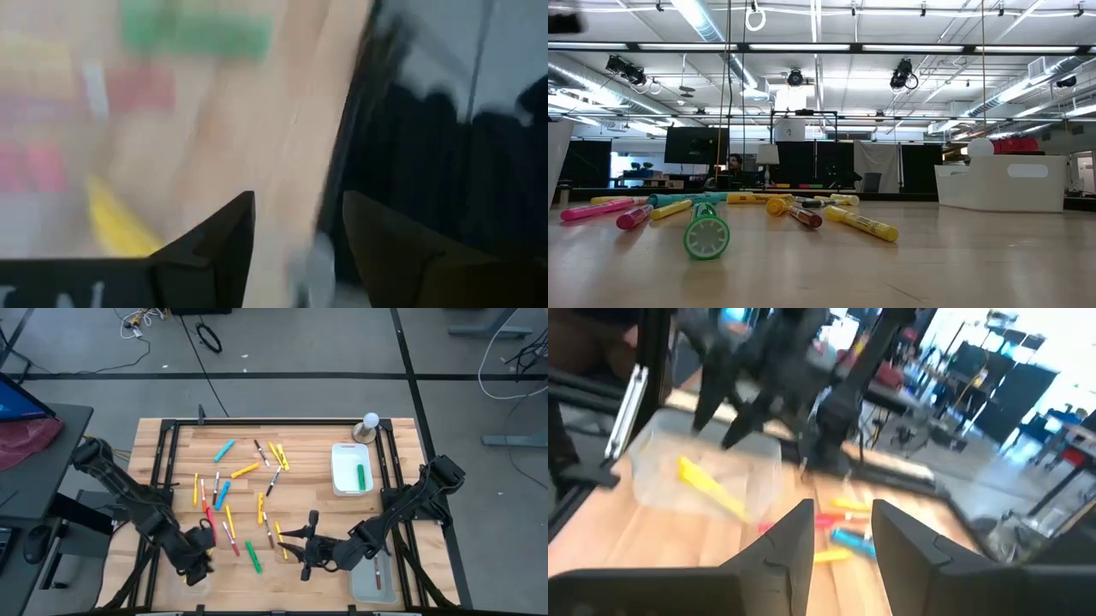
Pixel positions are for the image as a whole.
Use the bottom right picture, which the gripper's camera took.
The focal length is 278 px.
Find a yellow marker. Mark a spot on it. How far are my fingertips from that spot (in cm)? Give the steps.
Where the fingertips would meet: pixel (846, 510), depth ≈ 10.9 cm
Yellow marker: pixel (710, 489), depth ≈ 41.8 cm
Forward = object depth − fingertip depth = 41.8 − 10.9 = 30.9 cm
Right of the fingertips ≈ -17.4 cm
Down from the fingertips ≈ 2.1 cm
Straight-line distance = √(forward² + right² + down²) = √(30.9² + (-17.4)² + 2.1²) = 35.5 cm
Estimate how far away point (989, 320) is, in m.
4.22
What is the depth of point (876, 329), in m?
0.52
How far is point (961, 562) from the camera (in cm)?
6.1
